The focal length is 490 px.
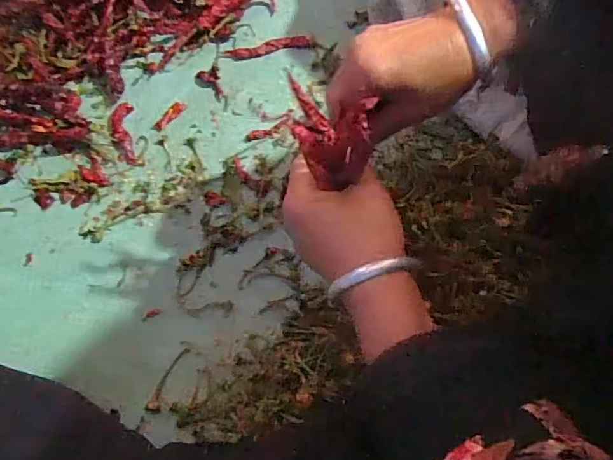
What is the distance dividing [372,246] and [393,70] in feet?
0.34

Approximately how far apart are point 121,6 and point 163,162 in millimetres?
192

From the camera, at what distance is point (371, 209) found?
11.35 inches

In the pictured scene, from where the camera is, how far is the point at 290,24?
0.55 metres

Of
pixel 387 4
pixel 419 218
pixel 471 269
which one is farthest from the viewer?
pixel 387 4

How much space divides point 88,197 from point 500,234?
383mm

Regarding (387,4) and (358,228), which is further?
(387,4)

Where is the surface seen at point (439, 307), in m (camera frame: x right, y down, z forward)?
(0.100, 0.059, 0.368)

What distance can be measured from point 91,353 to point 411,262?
0.31 metres

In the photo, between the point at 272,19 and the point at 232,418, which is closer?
the point at 232,418

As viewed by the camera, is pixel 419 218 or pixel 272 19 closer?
pixel 419 218

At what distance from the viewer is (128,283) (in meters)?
0.45

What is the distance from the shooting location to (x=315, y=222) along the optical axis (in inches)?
11.38

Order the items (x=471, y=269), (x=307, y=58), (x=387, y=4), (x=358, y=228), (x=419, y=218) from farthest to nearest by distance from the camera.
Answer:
(x=307, y=58)
(x=387, y=4)
(x=419, y=218)
(x=471, y=269)
(x=358, y=228)

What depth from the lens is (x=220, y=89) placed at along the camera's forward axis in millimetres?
515

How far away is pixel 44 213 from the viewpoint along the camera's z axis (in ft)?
1.58

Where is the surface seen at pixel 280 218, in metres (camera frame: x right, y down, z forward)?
(-0.025, -0.011, 0.465)

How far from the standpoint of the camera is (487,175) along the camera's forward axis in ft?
1.43

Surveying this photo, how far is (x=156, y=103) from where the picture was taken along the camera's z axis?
0.52m

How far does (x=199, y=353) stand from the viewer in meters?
0.43

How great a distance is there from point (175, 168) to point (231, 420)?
0.807 feet

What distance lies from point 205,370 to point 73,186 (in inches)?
8.99

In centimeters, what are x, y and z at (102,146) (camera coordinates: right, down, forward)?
(-21.0, -8.6, 50.2)
